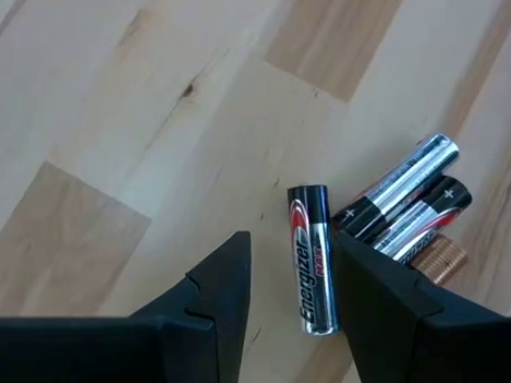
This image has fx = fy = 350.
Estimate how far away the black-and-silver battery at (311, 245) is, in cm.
11.2
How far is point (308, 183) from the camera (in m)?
0.13
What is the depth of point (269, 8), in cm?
13.8
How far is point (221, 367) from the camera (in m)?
0.07
